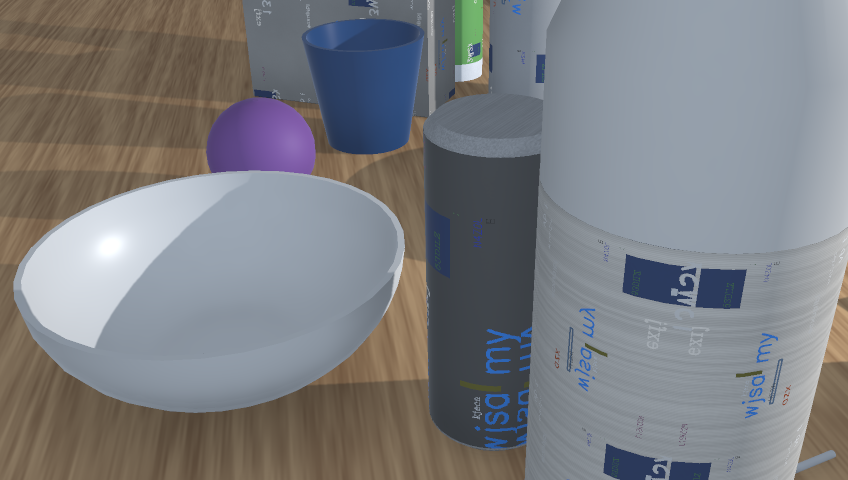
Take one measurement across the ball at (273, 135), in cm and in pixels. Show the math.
True span ≈ 6.1 cm
Endpoints: (209, 134), (312, 136)
Span in pixels = √((312 − 209)² + (136 − 134)²) = 103 px
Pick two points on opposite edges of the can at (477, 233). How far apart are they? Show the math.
True span ≈ 13.7 cm
Endpoints: (467, 445), (484, 94)
Span in pixels = √((484 − 467)² + (445 − 94)²) = 351 px
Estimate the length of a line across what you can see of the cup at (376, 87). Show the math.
True span ≈ 7.1 cm
Endpoints: (314, 87), (416, 87)
Span in pixels = 416 − 314 = 102 px
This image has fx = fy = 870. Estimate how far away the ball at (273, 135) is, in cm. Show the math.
Distance from the camera = focal length × true span ÷ span in pixels = 870 × 6.1 ÷ 103 = 51.5 cm
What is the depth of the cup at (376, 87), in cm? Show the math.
Distance from the camera = focal length × true span ÷ span in pixels = 870 × 7.1 ÷ 102 = 60.6 cm
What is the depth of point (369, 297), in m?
0.346
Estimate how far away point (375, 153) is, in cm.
61.9
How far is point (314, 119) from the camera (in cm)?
68.3
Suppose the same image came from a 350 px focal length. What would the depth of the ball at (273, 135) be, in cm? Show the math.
Distance from the camera = focal length × true span ÷ span in pixels = 350 × 6.1 ÷ 103 = 20.7 cm
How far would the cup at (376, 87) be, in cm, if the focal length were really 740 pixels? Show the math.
Distance from the camera = focal length × true span ÷ span in pixels = 740 × 7.1 ÷ 102 = 51.5 cm
